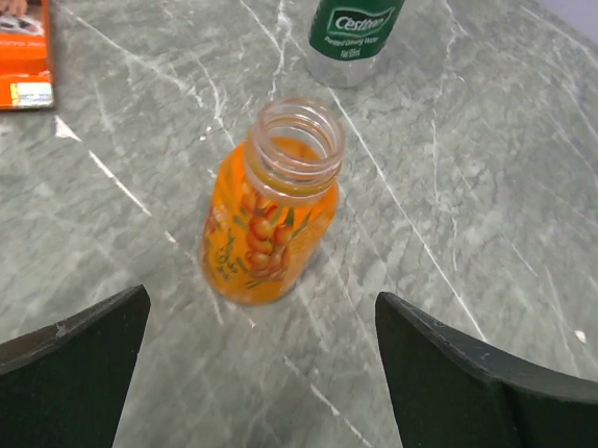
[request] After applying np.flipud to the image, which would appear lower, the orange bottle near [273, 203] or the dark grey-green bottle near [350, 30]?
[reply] The dark grey-green bottle.
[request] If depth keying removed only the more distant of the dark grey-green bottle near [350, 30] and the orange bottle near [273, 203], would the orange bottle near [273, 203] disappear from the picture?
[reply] No.
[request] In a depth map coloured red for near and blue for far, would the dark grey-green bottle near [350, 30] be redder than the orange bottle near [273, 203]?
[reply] No.
